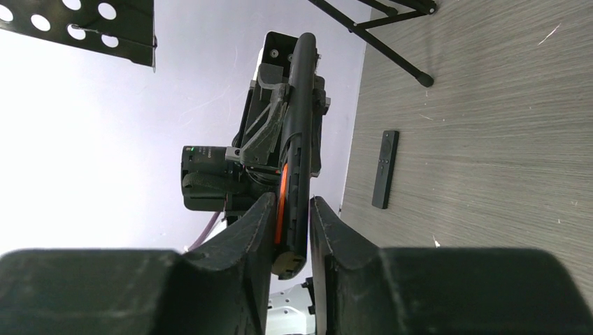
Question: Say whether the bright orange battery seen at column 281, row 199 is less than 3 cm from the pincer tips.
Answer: yes

